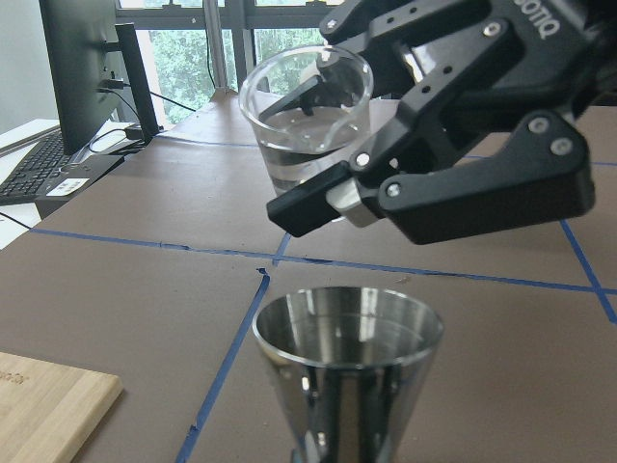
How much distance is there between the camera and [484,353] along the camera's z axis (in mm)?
457

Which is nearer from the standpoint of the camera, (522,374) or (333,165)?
(333,165)

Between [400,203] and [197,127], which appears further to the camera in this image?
[197,127]

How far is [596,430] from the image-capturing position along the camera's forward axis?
380mm

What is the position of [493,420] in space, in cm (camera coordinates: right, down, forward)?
(16.1, 16.3, 39.2)

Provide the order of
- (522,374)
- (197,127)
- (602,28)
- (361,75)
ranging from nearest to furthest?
(602,28) → (361,75) → (522,374) → (197,127)

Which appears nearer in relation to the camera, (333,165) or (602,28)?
(602,28)

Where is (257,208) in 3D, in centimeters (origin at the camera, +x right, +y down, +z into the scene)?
(-8.4, -4.1, 73.4)

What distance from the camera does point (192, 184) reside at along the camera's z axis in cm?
82.0

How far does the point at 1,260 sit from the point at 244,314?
37.5cm

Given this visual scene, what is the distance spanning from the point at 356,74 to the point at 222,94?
1.21 m

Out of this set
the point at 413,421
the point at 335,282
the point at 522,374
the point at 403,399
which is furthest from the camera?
the point at 335,282

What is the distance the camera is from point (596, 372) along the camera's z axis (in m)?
0.43

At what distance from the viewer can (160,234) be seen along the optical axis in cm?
67.4

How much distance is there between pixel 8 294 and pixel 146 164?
0.41 metres

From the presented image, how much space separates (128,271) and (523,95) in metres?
0.56

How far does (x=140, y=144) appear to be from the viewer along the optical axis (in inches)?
45.51

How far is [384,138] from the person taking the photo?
16.8 cm

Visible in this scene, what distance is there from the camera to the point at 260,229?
68.0 centimetres

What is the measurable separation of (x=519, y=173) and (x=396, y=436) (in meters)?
0.17

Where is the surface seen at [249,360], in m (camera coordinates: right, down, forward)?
(-0.061, 0.129, 0.458)

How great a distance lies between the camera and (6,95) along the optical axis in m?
2.02
